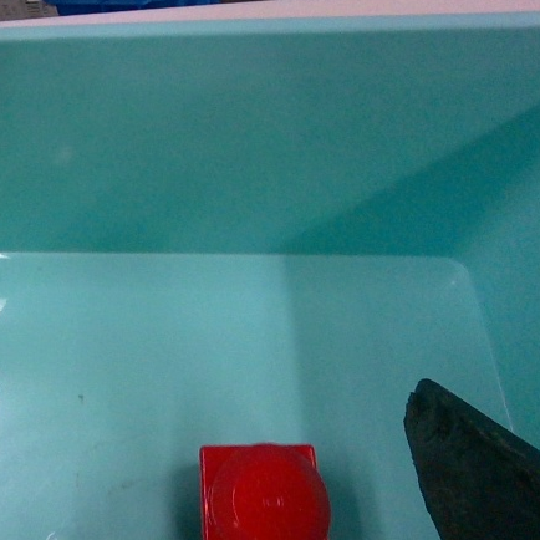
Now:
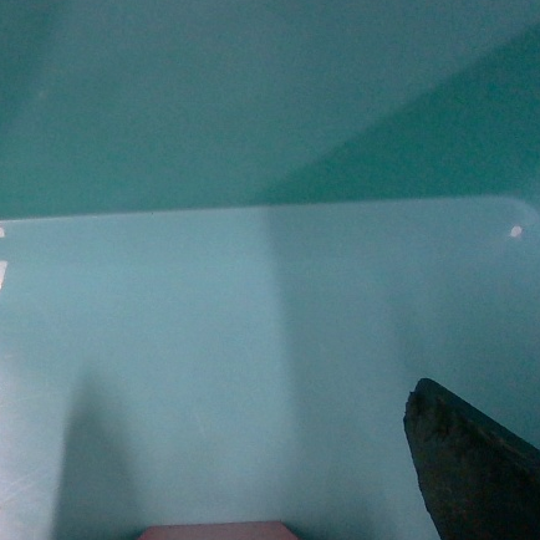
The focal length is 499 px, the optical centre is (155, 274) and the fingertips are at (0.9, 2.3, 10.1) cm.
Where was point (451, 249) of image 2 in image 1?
[409, 292]
